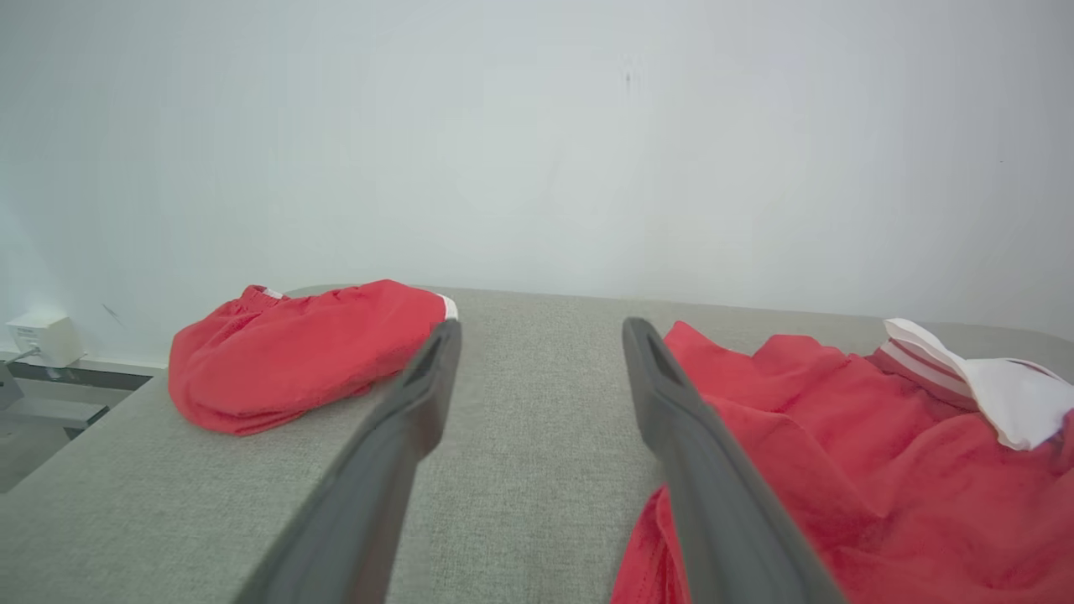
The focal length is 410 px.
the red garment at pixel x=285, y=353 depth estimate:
11 in
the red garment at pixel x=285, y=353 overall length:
7 in
